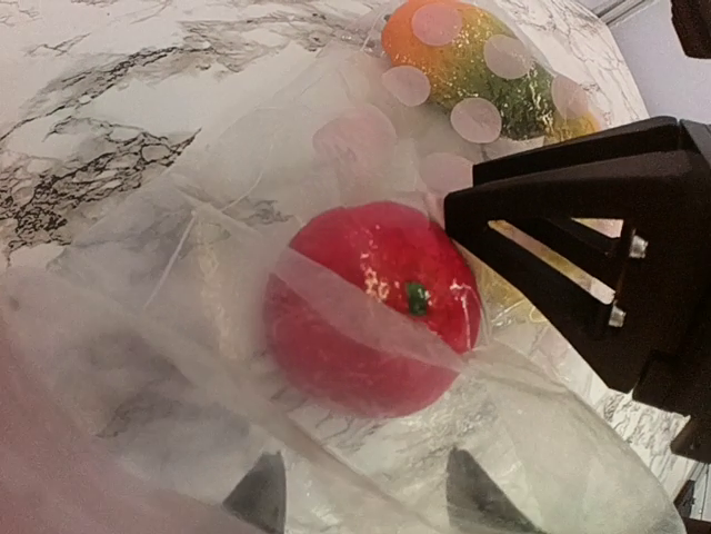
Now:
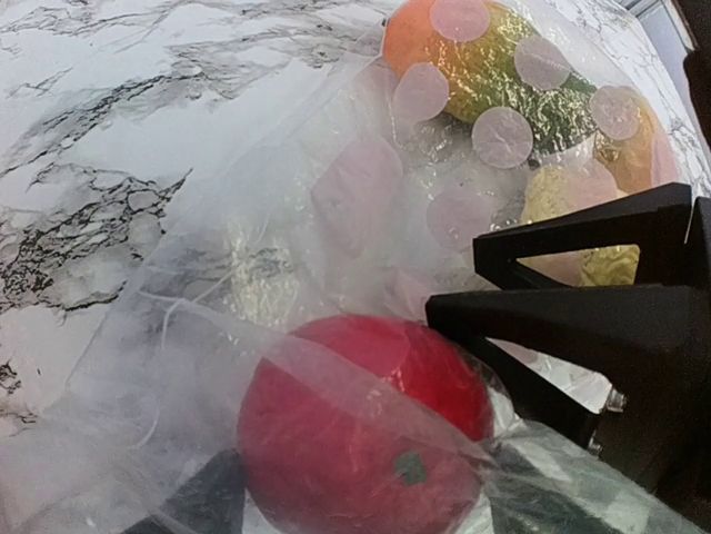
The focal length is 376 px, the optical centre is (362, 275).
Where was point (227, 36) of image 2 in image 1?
[233, 17]
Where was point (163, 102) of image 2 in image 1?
[176, 70]
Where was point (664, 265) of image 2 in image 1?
moved
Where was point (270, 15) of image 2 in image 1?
[272, 1]
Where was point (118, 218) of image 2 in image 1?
[132, 167]
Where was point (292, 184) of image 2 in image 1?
[288, 147]
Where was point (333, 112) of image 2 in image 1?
[325, 90]
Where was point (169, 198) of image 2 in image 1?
[179, 152]
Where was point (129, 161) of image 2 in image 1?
[143, 119]
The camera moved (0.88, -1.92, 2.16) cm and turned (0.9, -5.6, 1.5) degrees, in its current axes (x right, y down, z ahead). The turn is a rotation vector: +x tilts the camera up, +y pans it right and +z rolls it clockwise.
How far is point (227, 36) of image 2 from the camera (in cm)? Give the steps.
Same point in image 1: (233, 17)
Lens distortion: too large to triangulate
Depth by eye ≈ 15.1 cm
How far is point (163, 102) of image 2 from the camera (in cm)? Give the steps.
Same point in image 1: (176, 70)
Lens distortion: too large to triangulate
Depth by eye ≈ 13.6 cm
